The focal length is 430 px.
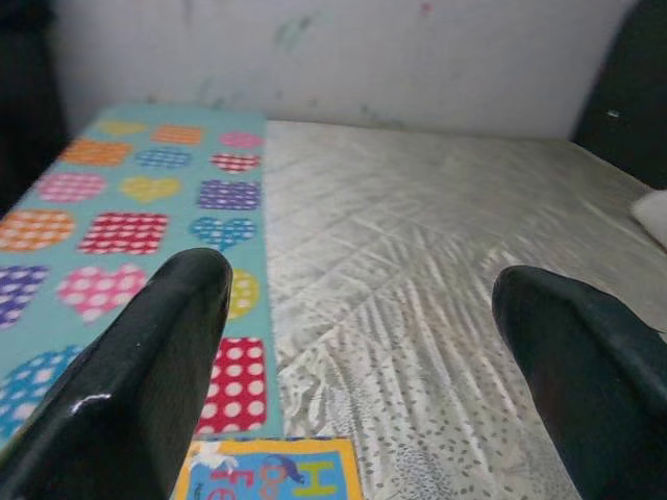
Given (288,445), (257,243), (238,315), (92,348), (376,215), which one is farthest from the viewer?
(376,215)

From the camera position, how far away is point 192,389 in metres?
0.08

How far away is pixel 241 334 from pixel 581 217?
0.95 meters

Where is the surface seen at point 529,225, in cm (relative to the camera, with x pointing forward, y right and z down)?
(102.6, 46.1, -6.4)

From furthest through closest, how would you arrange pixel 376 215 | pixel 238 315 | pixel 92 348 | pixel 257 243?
pixel 376 215, pixel 257 243, pixel 238 315, pixel 92 348

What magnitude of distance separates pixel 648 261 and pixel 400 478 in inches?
32.59

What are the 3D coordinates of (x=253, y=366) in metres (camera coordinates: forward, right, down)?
(0.565, -0.114, 0.152)

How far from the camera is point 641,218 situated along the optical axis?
109.0 cm

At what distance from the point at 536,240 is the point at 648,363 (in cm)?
98.6

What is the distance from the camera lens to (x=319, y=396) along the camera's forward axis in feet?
1.78

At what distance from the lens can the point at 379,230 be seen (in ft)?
2.97

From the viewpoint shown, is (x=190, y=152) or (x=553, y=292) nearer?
(x=553, y=292)

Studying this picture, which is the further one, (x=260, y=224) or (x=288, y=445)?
(x=260, y=224)

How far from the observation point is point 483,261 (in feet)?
2.79

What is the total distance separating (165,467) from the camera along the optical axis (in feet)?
0.23

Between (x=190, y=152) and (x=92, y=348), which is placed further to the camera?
(x=190, y=152)

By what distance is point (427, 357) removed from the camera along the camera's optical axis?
614 millimetres

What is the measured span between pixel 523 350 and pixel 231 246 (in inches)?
28.90

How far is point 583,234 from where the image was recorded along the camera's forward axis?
1.02m

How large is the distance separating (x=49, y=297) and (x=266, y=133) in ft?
2.72

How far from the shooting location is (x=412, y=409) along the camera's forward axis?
1.765 feet

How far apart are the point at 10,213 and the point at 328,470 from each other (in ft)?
2.42

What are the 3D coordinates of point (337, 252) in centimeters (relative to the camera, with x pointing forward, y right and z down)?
(81.5, -0.4, 0.1)
